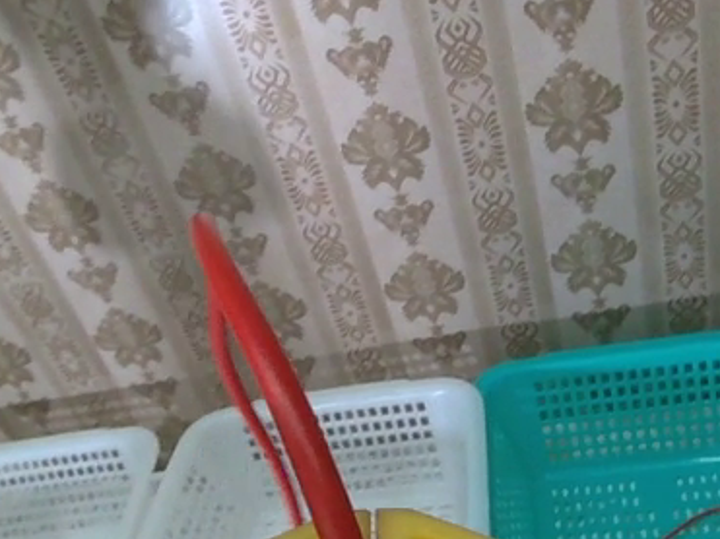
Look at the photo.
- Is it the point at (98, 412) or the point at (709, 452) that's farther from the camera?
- the point at (98, 412)
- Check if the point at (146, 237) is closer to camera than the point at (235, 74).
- no
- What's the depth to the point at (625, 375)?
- 0.600 meters
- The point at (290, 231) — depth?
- 0.627 meters
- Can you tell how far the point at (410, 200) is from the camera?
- 0.602 meters
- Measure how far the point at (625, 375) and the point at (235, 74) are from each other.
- 0.380 meters
